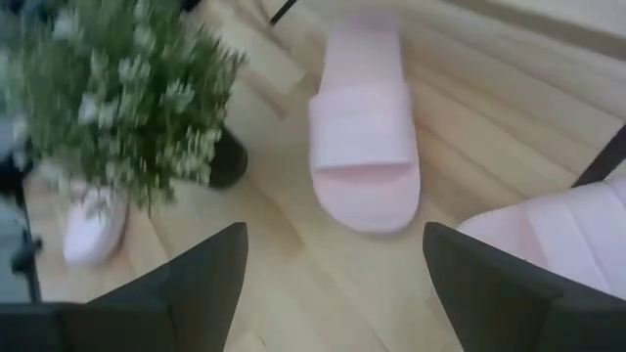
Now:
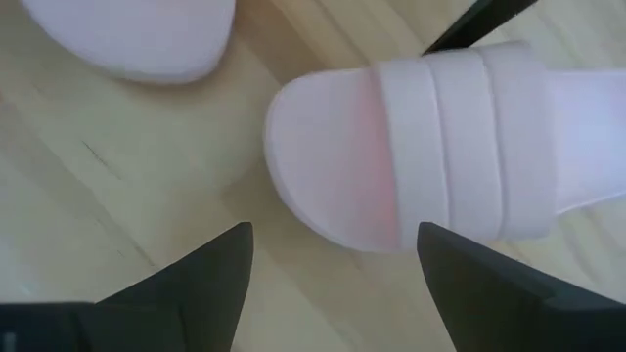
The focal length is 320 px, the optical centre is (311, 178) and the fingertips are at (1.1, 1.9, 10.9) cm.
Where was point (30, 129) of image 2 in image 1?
[318, 262]
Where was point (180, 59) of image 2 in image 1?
[392, 220]
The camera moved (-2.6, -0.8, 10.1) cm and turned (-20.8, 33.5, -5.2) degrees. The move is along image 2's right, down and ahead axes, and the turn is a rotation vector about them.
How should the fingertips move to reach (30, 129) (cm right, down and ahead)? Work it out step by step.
Match in image 1: (318, 262)
Lens distortion: small
Without the rotation = (318, 262) rotated by (20.8, -33.5, 5.2) degrees = (106, 135)
Shift in x = 106 - 30 = 76 px
Pixels from centre = 106 - 311 = -205 px
Depth = (focal length × move right - pixels from centre × move ahead) / shift = (320 × (-2.6) - (-205) × 10.1) / 76 = (-832 - (-2070.5)) / 76 = 1238.5 / 76 = 16.3 cm
Right of the camera ≈ -14.5 cm
Down from the camera ≈ -2.5 cm
Offset = (right, down, depth) - fingertips = (-14.5, -2.5, 16.3) - (1.1, 1.9, 10.9) = (-15.6, -4.4, 5.4) cm
If I closed now, would that point be between the fingertips? no
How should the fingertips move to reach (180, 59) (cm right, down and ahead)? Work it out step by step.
Match in image 1: (392, 220)
Lens distortion: small, but the shift is too small to rely on once the turn is undone
Depth by eye ≈ 15.0 cm
Right of the camera = (x - centre x) × depth / focal length = (180 - 311) × 15.0 / 320 = -6.1 cm
Down from the camera = (y - centre y) × depth / focal length = (59 - 178) × 15.0 / 320 = -5.6 cm
Offset = (right, down, depth) - fingertips = (-6.1, -5.6, 15.0) - (1.1, 1.9, 10.9) = (-7.2, -7.5, 4.1) cm
If I closed now, would that point be between the fingertips? no
